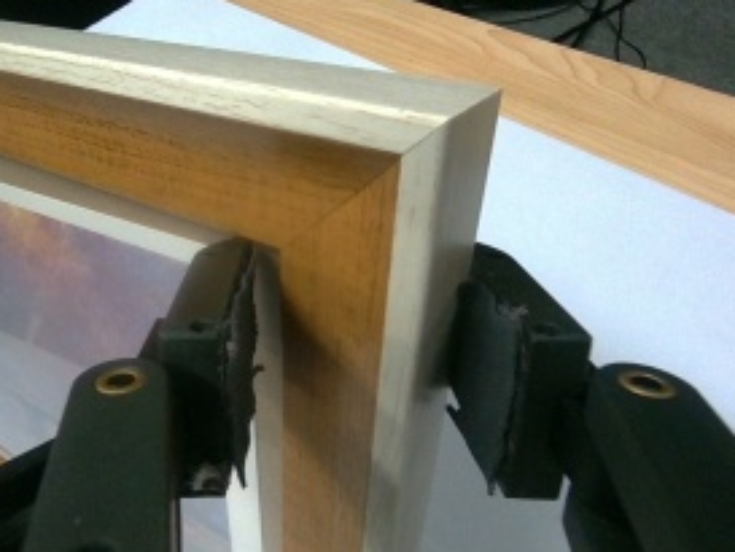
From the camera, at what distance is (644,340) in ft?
0.823

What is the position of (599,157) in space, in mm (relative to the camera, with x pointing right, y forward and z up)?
(117, 317, 61)

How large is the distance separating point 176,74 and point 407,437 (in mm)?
67

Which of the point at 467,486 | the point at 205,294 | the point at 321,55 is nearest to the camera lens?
the point at 205,294

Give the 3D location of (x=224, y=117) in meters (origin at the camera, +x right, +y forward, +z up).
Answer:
(-0.022, 0.086, 0.024)

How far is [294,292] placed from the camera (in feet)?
0.305

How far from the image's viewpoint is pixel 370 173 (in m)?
0.078

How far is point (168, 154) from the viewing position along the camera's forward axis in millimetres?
98

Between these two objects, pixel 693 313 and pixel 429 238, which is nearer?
pixel 429 238

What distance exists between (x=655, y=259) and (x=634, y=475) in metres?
0.238

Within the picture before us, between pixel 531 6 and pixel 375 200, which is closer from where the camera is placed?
pixel 375 200

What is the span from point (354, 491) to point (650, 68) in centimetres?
139.4

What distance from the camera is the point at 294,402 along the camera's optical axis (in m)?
0.100

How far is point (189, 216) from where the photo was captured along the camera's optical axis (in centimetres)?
10.4

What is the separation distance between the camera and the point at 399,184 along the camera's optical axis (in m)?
0.076

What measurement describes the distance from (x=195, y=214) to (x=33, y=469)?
53mm

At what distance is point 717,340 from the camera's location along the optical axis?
0.247 metres

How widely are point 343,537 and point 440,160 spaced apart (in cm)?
7.0

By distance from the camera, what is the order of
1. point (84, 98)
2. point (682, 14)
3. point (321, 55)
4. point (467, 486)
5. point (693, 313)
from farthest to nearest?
point (682, 14) > point (321, 55) > point (693, 313) > point (467, 486) > point (84, 98)

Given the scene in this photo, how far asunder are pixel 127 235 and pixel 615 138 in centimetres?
30.5

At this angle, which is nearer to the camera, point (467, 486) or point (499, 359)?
point (499, 359)

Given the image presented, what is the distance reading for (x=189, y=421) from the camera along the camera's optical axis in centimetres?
7.0

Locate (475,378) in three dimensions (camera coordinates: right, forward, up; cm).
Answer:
(1.5, 8.8, -1.5)
